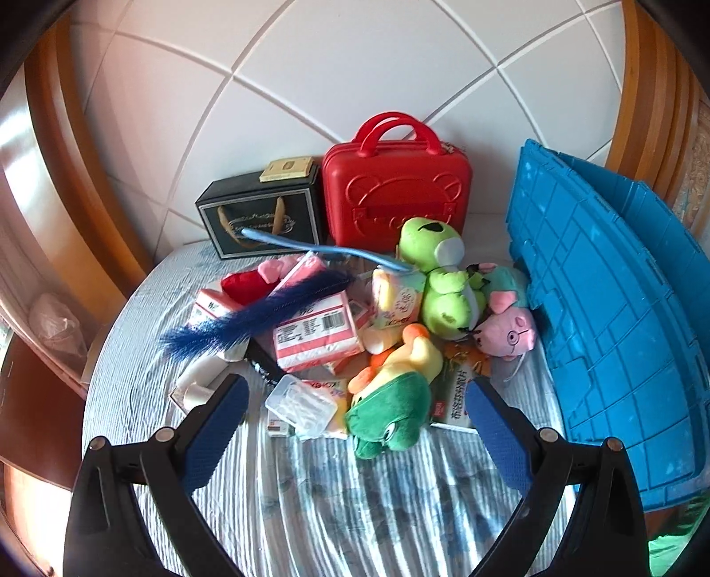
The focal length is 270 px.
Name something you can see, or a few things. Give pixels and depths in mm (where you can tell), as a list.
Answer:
- white padded headboard (355, 67): 399 mm
- clear box (301, 405)
- red case (395, 195): 461 mm
- pink pig plush (509, 329): 374 mm
- blue crate (621, 336)
- black gift box (261, 217): 522 mm

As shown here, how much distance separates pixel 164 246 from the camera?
27.25 inches

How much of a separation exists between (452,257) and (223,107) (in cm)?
55.9

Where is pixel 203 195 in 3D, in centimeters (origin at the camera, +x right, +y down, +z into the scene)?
(-33.1, -23.0, 50.1)

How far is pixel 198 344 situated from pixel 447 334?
358mm

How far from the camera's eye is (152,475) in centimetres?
4.6

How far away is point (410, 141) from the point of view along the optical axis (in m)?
0.46

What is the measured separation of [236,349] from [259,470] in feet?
0.63

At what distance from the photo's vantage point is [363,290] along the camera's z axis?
1.326 feet

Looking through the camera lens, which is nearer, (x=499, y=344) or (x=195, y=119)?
(x=499, y=344)

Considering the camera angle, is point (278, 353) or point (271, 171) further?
point (271, 171)

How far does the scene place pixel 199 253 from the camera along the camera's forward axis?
64.8 cm

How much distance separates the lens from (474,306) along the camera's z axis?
0.38 m

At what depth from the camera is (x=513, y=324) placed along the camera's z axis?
0.38 metres

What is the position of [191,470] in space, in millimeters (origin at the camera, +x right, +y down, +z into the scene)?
(-49, 50, 59)

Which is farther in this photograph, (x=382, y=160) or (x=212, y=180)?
(x=212, y=180)

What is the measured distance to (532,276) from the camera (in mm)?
378

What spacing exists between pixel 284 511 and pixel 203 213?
1.891 feet
